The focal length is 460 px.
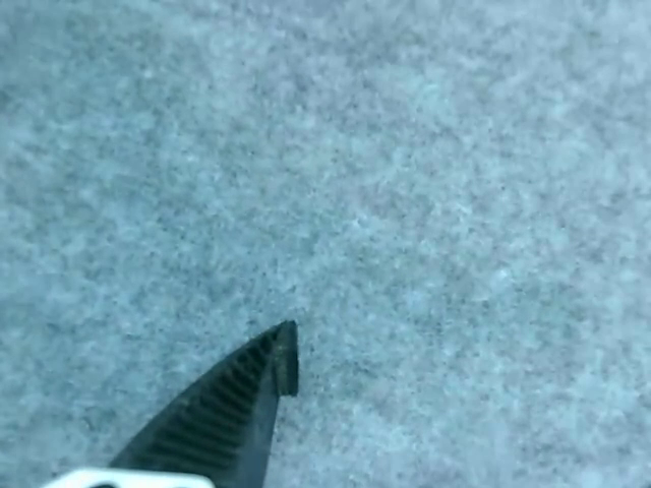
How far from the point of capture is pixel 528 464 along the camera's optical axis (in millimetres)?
125

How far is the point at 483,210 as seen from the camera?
127 millimetres

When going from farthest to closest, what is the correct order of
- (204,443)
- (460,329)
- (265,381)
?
(460,329)
(265,381)
(204,443)

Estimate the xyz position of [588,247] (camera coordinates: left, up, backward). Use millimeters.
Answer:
(-70, -1, -129)

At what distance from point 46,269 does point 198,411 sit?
0.201 feet

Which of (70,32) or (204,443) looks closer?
(204,443)

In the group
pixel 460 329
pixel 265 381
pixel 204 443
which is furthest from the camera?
pixel 460 329

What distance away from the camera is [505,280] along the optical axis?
0.417ft

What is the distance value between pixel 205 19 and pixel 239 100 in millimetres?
23

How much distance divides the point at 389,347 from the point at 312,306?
23mm

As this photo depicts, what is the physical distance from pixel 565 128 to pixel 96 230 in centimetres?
13.1

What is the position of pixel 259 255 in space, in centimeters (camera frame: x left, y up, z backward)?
(2.1, -0.3, -12.2)

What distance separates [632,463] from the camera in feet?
0.418

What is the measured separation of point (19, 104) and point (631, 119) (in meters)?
0.167

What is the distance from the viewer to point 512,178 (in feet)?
0.421

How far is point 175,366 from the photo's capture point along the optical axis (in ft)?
0.392

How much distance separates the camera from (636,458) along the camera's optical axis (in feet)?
0.418

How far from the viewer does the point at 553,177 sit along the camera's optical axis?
129 millimetres

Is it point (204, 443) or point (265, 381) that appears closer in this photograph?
point (204, 443)

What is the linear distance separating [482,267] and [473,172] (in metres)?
0.027

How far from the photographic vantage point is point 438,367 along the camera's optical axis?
0.409 ft

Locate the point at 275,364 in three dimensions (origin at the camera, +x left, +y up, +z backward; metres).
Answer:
(0.015, -0.029, -0.112)

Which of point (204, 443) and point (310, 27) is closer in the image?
point (204, 443)
